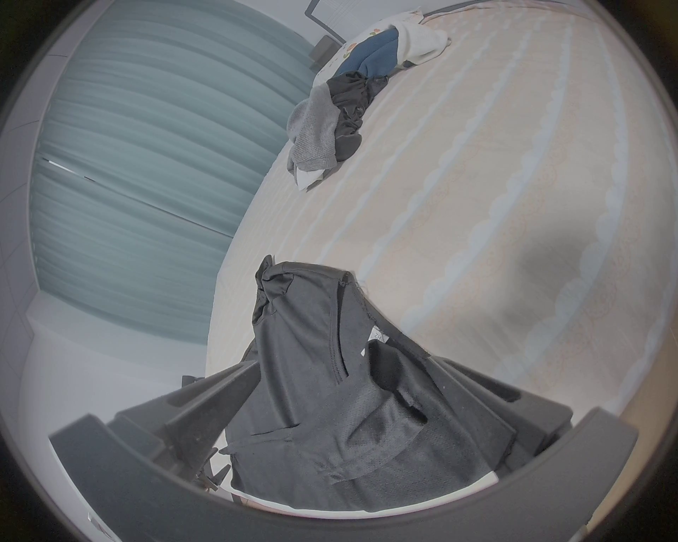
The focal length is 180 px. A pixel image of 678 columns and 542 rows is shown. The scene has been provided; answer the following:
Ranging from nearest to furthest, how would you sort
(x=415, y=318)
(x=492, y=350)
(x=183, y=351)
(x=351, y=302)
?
(x=492, y=350) → (x=415, y=318) → (x=351, y=302) → (x=183, y=351)

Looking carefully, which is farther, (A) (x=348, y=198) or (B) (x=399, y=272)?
(A) (x=348, y=198)

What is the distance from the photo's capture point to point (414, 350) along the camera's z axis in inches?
5.15

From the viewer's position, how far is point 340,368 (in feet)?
0.57

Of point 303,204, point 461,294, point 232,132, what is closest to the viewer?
point 461,294

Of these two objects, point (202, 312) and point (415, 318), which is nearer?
point (415, 318)

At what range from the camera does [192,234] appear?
131.7cm

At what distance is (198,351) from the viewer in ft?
6.58

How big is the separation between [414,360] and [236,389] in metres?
0.12

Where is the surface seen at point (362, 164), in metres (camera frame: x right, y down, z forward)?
(0.037, -0.169, 0.266)

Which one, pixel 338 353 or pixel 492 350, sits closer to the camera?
pixel 492 350

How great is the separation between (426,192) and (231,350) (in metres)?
0.64

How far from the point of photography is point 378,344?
142 millimetres

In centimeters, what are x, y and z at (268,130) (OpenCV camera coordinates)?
(-52.1, -105.2, 110.2)

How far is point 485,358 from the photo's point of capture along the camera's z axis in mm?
91

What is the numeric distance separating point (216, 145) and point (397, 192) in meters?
1.51

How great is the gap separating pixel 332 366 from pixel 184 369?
2637mm

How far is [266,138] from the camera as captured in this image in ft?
3.71

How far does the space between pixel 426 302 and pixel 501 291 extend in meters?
0.06

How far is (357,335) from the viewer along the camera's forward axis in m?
0.18

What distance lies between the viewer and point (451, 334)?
0.12 meters

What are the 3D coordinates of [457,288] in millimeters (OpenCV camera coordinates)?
(88, 13, 122)

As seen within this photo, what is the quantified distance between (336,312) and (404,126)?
0.917 ft
